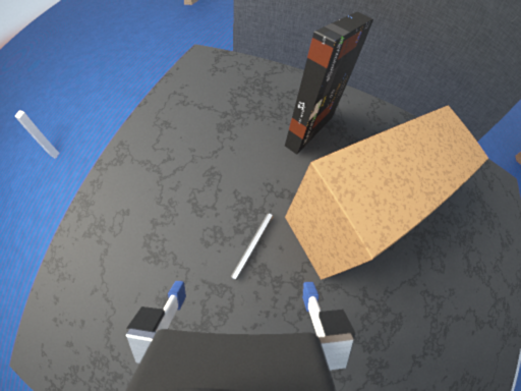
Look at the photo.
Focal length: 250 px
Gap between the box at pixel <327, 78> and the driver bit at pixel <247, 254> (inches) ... 3
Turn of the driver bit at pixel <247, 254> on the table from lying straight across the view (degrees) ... 62
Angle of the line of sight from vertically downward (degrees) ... 25
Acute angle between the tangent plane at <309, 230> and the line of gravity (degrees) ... 0
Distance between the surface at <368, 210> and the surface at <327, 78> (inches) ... 5
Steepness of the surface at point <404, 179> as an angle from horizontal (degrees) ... 0
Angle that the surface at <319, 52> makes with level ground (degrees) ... 90
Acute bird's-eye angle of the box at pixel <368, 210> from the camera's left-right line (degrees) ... 28
